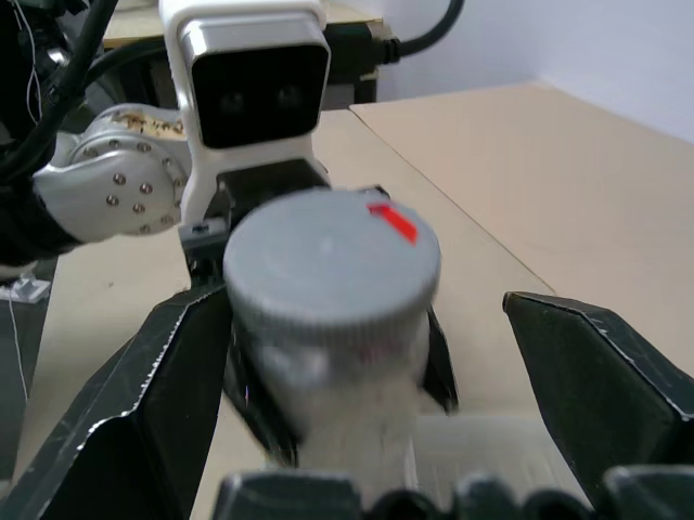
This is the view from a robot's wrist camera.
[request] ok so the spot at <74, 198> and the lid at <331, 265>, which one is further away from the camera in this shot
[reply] spot at <74, 198>
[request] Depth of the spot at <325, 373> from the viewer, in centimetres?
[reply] 8.6
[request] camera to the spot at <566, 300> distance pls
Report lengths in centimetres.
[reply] 8.7
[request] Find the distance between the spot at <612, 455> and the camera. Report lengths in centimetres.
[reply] 6.8
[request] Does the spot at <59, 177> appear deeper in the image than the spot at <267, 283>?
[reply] yep
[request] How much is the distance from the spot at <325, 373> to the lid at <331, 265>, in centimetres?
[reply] 2.2
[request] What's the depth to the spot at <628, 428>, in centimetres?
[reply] 6.4
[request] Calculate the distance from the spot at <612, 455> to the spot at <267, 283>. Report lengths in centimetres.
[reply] 6.6
